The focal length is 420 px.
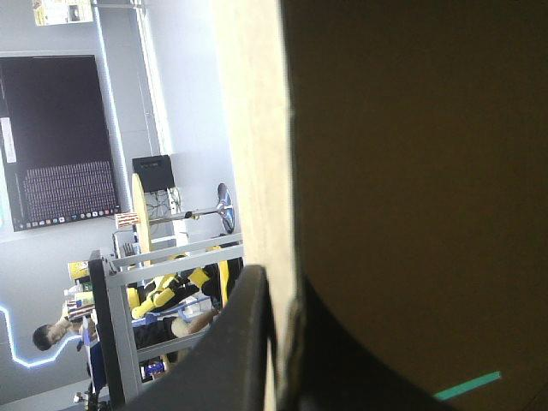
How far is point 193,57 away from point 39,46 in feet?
6.453

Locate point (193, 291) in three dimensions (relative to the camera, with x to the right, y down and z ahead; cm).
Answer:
(-71.9, 100.9, 398.5)

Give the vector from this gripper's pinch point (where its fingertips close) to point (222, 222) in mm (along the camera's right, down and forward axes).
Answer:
(-438, 310, 3690)

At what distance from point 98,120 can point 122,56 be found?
794 millimetres

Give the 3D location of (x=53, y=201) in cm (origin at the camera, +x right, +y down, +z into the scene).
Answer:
(-233.3, 18.6, 459.4)

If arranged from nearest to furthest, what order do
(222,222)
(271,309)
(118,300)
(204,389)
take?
1. (204,389)
2. (271,309)
3. (118,300)
4. (222,222)

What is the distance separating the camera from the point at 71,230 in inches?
182.81

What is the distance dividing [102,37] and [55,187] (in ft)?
5.750

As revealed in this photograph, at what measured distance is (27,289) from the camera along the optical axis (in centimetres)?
447.0

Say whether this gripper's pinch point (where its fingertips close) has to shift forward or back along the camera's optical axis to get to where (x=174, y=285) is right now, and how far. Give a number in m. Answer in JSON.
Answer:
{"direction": "forward", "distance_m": 3.857}

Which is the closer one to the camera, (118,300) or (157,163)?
(118,300)

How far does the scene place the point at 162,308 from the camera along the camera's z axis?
3.874 metres

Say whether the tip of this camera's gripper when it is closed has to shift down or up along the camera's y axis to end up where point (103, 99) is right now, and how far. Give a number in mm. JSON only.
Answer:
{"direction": "up", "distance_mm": 984}

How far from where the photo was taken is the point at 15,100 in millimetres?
4491

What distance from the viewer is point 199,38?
3595 millimetres

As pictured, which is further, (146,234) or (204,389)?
(146,234)

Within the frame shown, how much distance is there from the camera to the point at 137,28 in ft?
16.195

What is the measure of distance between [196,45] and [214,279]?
7.022ft

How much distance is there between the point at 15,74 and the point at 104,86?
0.868 metres

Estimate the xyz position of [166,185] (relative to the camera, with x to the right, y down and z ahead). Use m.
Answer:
(-1.206, 0.012, 4.914)

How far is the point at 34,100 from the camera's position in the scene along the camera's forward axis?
4553 mm

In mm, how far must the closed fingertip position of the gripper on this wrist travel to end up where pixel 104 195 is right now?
5007

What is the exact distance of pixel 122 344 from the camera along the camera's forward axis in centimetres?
179.9

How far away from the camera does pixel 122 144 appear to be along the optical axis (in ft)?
15.832

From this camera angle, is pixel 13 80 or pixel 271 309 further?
pixel 13 80

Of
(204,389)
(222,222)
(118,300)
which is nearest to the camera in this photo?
(204,389)

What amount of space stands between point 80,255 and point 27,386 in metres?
1.411
